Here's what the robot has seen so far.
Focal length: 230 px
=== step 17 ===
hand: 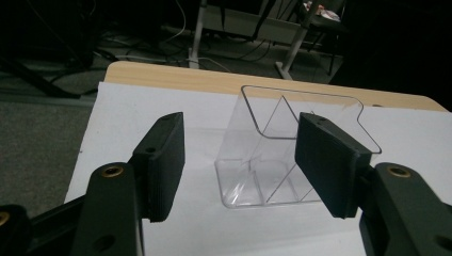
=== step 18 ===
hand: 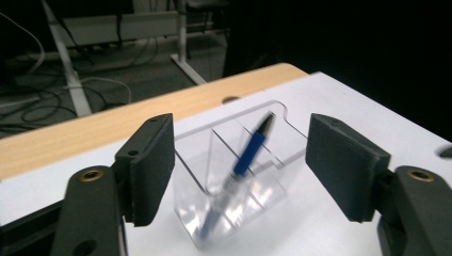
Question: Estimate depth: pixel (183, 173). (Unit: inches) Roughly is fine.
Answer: Approximately 7 inches.

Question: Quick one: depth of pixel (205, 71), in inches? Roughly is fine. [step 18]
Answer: Somewhere near 70 inches.

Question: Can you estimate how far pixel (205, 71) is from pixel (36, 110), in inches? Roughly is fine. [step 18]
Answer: Roughly 42 inches in a straight line.

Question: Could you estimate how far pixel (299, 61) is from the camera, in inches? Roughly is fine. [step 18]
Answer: Roughly 46 inches.

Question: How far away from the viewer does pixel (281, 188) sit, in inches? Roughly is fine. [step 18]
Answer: Roughly 10 inches.

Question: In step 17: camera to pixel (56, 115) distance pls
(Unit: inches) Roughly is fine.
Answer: Roughly 41 inches from the viewpoint.

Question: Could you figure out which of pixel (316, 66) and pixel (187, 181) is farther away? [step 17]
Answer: Pixel (316, 66) is the farther one.

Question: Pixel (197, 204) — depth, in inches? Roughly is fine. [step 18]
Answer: It's about 7 inches away.

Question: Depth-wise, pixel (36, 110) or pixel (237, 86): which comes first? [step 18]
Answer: That would be pixel (237, 86).

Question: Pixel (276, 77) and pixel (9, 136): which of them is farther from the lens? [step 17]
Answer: The more distant is pixel (276, 77).

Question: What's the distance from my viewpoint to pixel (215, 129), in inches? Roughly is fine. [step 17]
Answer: Depth: 12 inches.

